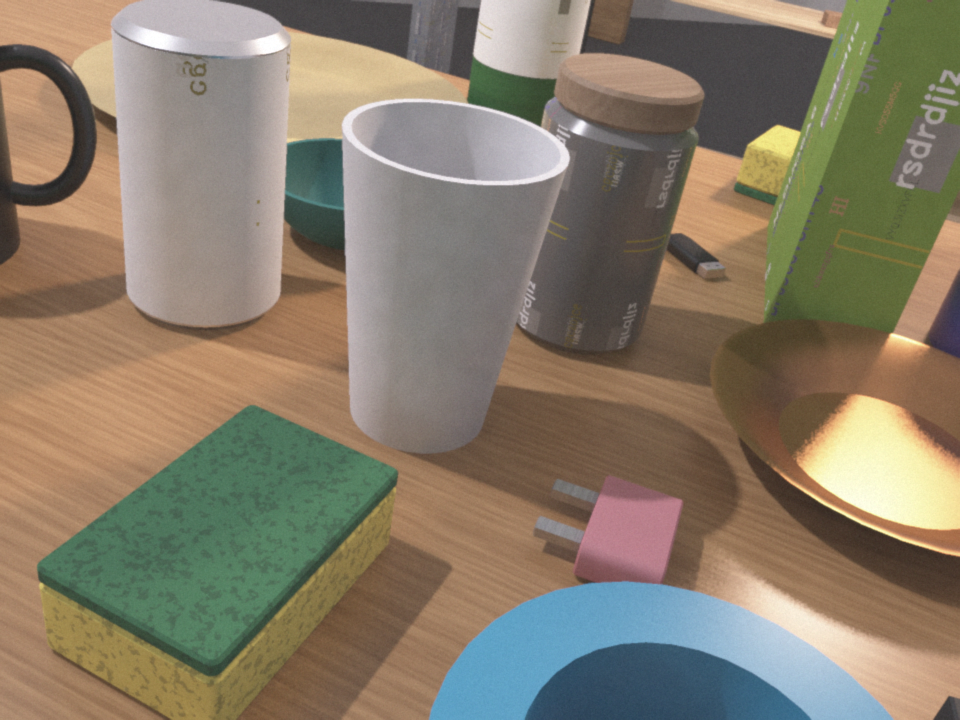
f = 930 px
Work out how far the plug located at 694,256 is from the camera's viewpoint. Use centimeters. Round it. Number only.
52
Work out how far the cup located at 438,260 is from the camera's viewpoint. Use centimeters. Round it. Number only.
30
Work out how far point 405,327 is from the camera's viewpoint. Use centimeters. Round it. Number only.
31
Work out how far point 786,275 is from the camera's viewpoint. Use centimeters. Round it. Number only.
45
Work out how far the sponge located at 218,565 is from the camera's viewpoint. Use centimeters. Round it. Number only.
25
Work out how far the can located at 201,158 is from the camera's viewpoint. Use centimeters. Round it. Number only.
35
